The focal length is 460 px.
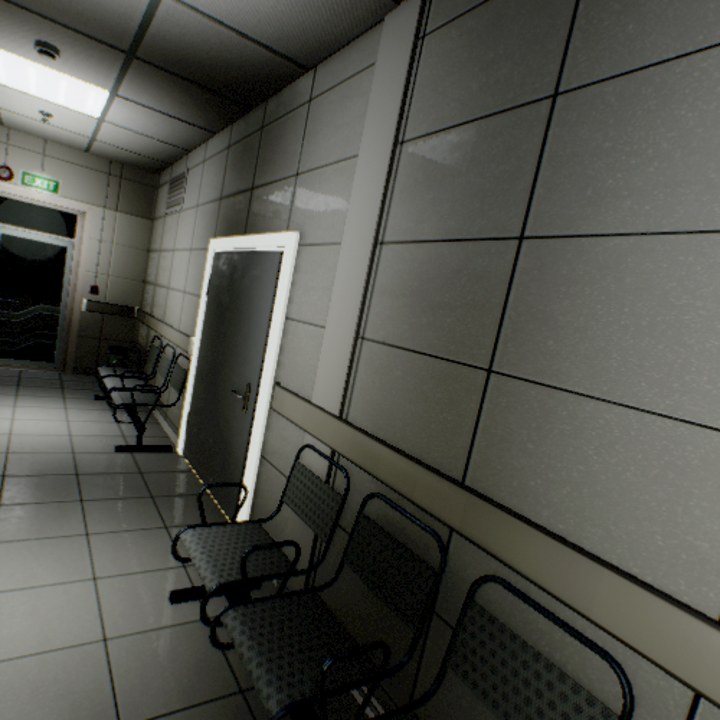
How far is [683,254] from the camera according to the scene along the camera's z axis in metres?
1.29

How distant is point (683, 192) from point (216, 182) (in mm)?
4306

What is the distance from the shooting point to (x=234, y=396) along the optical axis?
3.61m

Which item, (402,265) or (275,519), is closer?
(402,265)

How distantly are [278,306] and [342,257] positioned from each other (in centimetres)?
74

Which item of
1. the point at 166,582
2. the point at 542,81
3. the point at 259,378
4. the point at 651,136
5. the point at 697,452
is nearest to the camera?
the point at 697,452

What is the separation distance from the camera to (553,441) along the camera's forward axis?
151 cm

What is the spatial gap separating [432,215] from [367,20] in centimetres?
132

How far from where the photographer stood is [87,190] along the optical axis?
21.9 feet

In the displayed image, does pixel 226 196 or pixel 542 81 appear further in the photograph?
pixel 226 196

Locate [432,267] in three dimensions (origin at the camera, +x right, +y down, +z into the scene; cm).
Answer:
(31, -40, 204)

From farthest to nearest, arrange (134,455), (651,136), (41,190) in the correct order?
(41,190) > (134,455) > (651,136)

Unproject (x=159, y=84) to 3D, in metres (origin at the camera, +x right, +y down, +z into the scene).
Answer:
(-1.68, -2.29, 3.81)

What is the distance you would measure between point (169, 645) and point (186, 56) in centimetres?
373

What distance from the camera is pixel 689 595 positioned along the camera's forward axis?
1.18 m

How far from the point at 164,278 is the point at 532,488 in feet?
18.9

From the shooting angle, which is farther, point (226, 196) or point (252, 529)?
point (226, 196)

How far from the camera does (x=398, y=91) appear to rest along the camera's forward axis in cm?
233

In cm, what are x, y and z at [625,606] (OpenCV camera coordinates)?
(70, 66, 125)

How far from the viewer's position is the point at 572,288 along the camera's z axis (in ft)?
5.00

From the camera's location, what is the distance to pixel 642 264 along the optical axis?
4.48 feet

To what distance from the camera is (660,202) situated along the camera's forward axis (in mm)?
1351

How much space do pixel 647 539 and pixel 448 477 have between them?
67 centimetres
